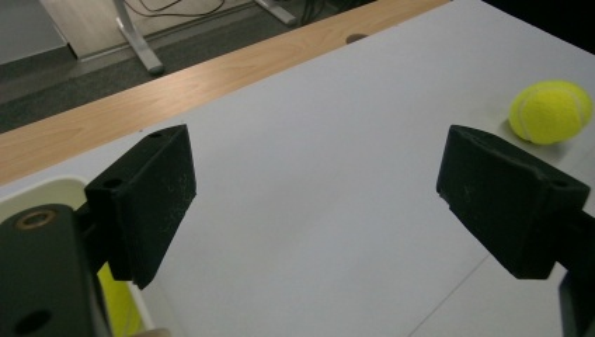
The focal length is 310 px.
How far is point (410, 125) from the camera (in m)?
0.346
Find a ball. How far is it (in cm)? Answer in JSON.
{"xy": [550, 110], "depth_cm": 29.7}
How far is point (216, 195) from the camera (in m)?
0.280
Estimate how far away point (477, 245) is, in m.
0.262
